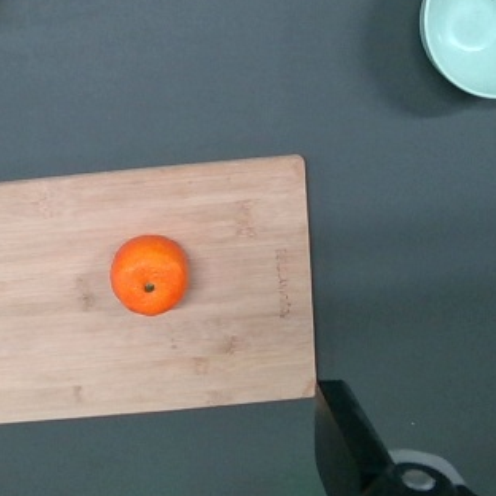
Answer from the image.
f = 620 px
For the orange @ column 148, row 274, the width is 6.8 cm.
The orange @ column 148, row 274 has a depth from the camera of 51.8 cm.
